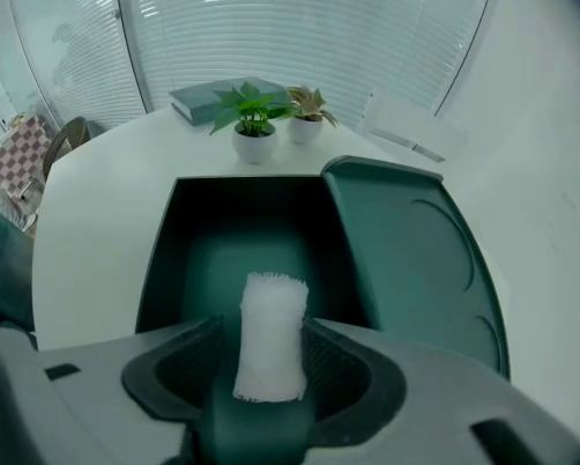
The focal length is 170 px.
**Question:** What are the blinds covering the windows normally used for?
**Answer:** They are used to control light and give privacy.

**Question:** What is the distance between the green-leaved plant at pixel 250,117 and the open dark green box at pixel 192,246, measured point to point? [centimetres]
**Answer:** 16.0

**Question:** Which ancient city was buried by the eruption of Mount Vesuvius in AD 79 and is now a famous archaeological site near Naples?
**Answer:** The city was Pompeii.

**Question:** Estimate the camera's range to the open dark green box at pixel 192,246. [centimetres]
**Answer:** 15.4

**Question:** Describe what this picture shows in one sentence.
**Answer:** A gripper holds a white, sponge-like object over an open dark green box on a white table, with two potted plants behind it.

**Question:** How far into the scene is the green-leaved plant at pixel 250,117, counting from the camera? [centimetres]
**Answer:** 17.9

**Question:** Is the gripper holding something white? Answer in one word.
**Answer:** Yes

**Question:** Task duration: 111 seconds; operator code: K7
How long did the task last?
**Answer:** 111 seconds

